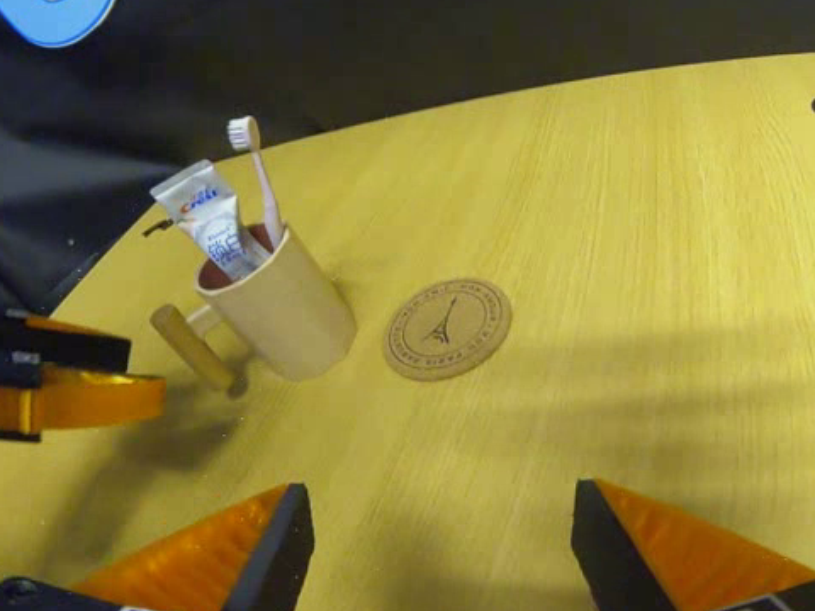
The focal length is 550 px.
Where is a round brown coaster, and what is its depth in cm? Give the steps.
Position in the image: (452, 321)
Edges: (387, 358), (507, 298)
Size in the image = sqrt((507 - 387)^2 + (358 - 298)^2) = 134 px
Actual size ≈ 9.1 cm
Distance from the camera = focal length * actual size / size in the image = 550 * 9.1 / 134 = 37.4 cm
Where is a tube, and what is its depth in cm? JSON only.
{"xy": [196, 194], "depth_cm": 34.6}
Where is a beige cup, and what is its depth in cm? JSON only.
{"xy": [286, 309], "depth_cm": 34.2}
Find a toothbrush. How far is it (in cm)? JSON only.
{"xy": [270, 216], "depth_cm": 35.3}
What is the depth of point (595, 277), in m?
0.34
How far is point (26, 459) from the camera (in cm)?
43.2
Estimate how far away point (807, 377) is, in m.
0.21
